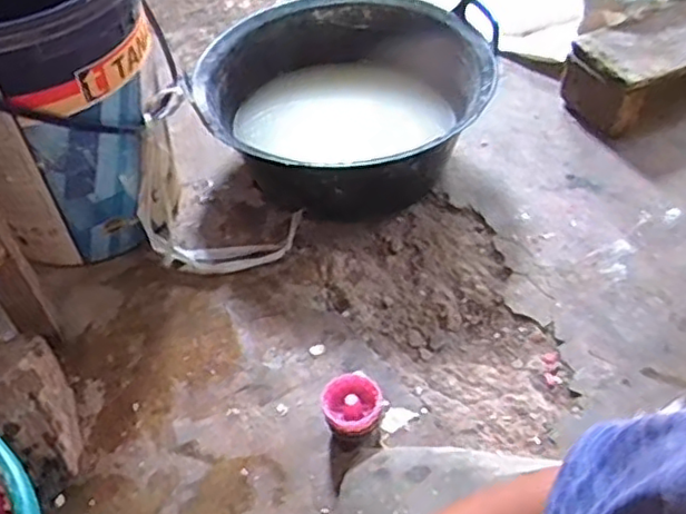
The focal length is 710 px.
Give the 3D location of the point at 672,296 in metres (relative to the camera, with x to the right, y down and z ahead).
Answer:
(0.437, 0.053, 0.942)

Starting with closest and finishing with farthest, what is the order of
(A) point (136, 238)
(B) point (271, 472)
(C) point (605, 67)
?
(B) point (271, 472)
(A) point (136, 238)
(C) point (605, 67)

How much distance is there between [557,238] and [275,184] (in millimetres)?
418

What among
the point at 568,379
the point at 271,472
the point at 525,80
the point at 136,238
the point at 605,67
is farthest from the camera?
the point at 525,80

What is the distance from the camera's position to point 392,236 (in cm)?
104.2

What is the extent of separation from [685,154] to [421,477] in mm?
715

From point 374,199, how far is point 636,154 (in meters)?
0.435

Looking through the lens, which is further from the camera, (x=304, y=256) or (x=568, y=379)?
(x=304, y=256)

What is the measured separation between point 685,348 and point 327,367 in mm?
449

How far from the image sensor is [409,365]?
88.3 cm

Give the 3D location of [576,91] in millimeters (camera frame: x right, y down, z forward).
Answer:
(392, -278, 1192)

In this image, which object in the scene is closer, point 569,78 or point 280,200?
point 280,200

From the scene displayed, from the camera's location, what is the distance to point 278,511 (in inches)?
29.48

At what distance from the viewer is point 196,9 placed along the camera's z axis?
1.563 m

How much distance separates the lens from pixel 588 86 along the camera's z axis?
3.834ft

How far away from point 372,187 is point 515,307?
0.828 feet

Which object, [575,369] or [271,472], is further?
[575,369]

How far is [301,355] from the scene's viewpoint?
2.893 feet

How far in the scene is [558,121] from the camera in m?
1.200

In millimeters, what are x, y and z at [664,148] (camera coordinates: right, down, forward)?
(499, -169, 1102)

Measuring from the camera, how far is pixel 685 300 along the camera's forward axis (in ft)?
3.072

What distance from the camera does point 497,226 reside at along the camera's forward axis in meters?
1.038

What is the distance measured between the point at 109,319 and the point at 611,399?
0.638 metres
